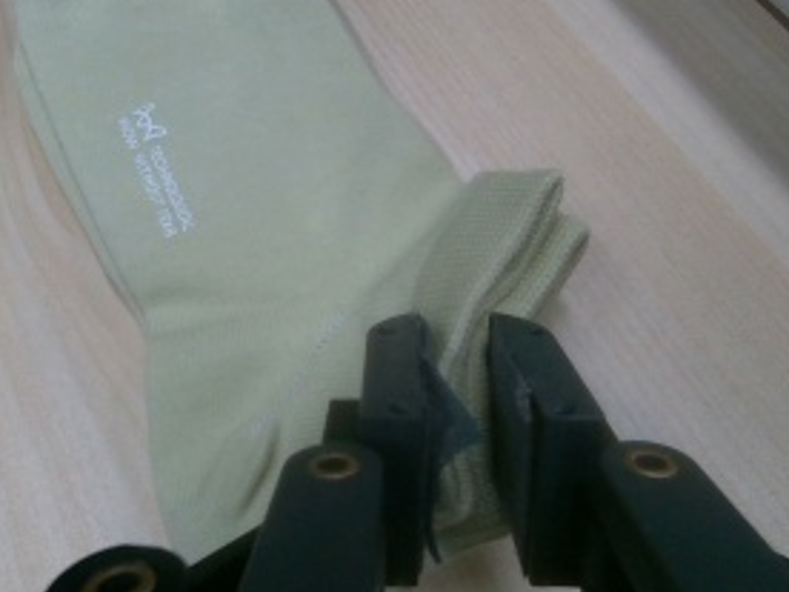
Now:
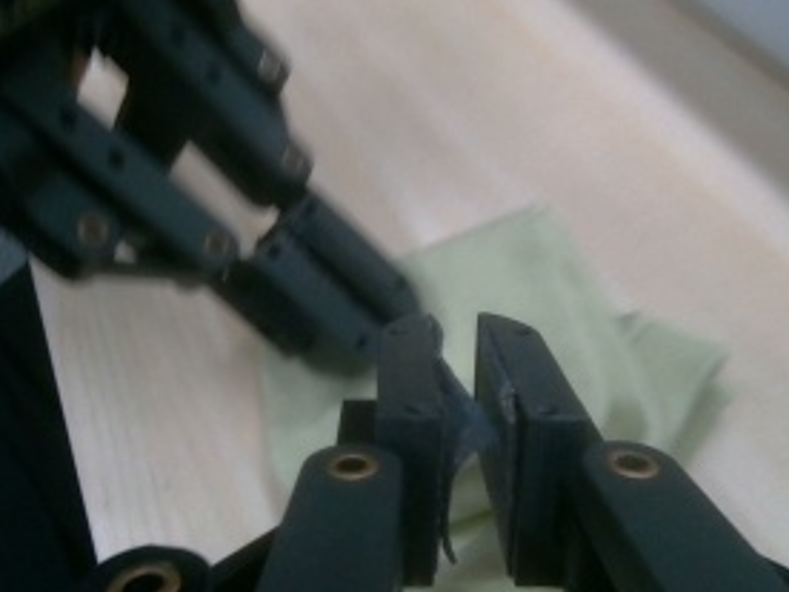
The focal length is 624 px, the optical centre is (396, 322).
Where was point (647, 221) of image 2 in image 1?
[520, 87]
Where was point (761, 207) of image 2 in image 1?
[645, 74]
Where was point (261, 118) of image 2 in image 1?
moved
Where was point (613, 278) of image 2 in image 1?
[474, 148]
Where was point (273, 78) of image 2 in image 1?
moved
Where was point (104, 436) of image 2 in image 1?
out of view
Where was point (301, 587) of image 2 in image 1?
on the gripper
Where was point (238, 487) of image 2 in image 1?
[43, 368]
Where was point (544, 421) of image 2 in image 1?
on the gripper
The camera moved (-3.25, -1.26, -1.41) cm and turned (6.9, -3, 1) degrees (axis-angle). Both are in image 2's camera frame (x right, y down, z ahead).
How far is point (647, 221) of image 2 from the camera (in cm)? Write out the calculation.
Match in image 1: (520, 87)
Lens distortion: small
Without the rotation = (520, 87) rotated by (-6.9, 3, -1) degrees = (546, 165)
Shift in x = 546 − 647 = -101 px
Pixels from centre = 546 − 396 = 150 px
Depth = (focal length × move right − pixels from centre × move ahead) ÷ shift = (624 × (-3.25) − 150 × (-1.41)) ÷ (-101) = (-2028 − (-211.5)) ÷ (-101) = -1816.5 ÷ (-101) = 18.0 cm
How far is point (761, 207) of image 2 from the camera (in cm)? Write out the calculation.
Match in image 1: (645, 74)
Lens distortion: small
Without the rotation = (645, 74) rotated by (-6.9, 3, -1) degrees = (669, 149)
Shift in x = 669 − 761 = -92 px
Pixels from centre = 669 − 396 = 273 px
Depth = (focal length × move right − pixels from centre × move ahead) ÷ shift = (624 × (-3.25) − 273 × (-1.41)) ÷ (-92) = (-2028 − (-384.93)) ÷ (-92) = -1643.07 ÷ (-92) = 17.9 cm
